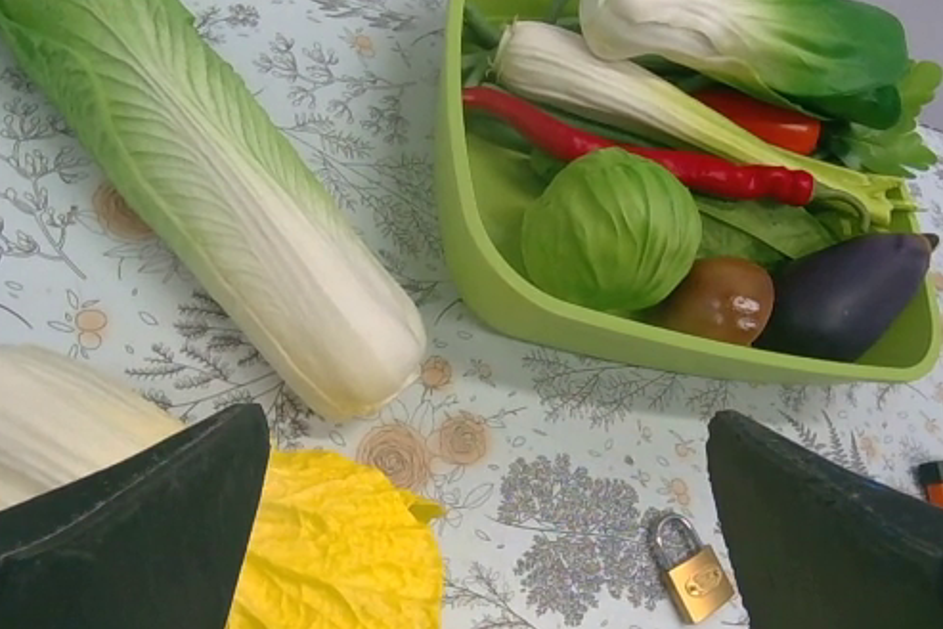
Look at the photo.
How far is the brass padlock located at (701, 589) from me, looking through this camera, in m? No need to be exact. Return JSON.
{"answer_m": 0.42}
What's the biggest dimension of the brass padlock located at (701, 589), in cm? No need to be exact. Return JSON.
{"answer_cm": 6}
